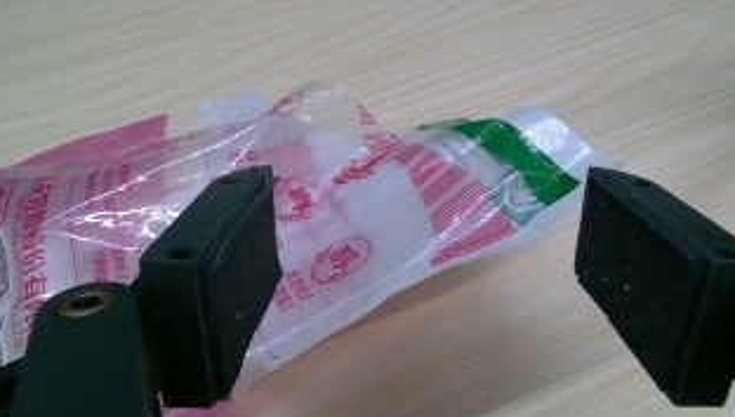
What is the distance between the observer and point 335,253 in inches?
6.11

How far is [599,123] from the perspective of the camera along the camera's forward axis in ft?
0.777

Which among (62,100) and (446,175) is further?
(62,100)

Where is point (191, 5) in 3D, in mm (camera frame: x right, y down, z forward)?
(-110, -128, 327)

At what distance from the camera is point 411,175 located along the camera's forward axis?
16.4cm

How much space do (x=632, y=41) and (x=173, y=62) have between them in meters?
0.256

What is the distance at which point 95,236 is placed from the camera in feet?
0.548

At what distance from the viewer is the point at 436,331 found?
181mm

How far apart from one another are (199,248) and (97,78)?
25.6 cm

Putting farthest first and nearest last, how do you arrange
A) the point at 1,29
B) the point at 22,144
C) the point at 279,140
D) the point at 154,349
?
the point at 1,29
the point at 22,144
the point at 279,140
the point at 154,349

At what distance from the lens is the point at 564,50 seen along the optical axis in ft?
0.895

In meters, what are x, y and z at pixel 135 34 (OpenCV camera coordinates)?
(-0.138, -0.104, 0.311)

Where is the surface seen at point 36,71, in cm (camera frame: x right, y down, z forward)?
(-18.5, -7.7, 29.5)

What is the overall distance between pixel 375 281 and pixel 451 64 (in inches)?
6.60

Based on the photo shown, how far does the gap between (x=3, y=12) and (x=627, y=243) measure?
0.398 meters

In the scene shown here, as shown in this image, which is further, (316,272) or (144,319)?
(316,272)

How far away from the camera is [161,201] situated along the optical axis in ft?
0.571

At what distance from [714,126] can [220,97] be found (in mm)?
243

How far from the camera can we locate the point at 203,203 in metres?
0.090

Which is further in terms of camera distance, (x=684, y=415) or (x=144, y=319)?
(x=684, y=415)

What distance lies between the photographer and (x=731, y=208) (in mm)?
202

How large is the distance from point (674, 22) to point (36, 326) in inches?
12.98

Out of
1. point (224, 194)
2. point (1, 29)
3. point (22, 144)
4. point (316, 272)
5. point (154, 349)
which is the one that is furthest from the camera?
point (1, 29)
